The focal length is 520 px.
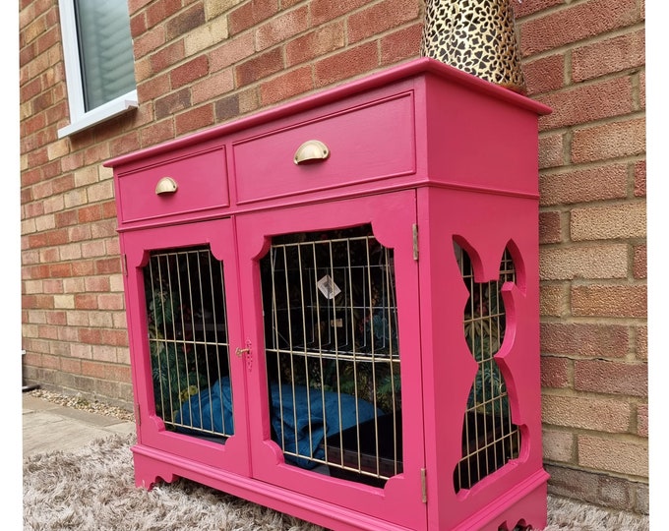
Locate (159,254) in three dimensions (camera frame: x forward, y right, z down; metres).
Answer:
(1.62, -0.55, -0.04)

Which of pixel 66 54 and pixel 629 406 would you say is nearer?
pixel 629 406

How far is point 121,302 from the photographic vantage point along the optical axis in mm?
2617

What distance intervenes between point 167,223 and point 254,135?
42cm

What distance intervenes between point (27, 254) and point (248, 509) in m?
2.64

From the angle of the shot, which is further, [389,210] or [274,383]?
[274,383]

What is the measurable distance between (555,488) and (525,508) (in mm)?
208

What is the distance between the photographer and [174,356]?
1653 millimetres

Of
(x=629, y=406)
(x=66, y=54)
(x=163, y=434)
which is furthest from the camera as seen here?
(x=66, y=54)

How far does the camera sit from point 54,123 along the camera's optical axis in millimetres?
2932

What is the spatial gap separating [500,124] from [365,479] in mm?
868

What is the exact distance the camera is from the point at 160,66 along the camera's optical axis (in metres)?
2.34

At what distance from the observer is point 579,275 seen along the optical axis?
1.32 meters

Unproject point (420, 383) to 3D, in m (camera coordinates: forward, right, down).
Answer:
(1.02, 0.17, 0.23)

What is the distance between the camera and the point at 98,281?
274 cm

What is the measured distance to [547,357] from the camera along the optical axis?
4.56 ft

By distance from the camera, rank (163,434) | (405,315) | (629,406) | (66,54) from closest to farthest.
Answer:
(405,315), (629,406), (163,434), (66,54)

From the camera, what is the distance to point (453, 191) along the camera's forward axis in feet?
3.39

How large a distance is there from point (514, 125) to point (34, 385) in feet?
11.1

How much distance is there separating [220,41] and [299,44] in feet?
1.39

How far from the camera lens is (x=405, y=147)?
990mm

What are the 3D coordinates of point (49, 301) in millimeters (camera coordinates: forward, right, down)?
(3168, -1741, 220)

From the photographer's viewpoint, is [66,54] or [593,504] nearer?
[593,504]
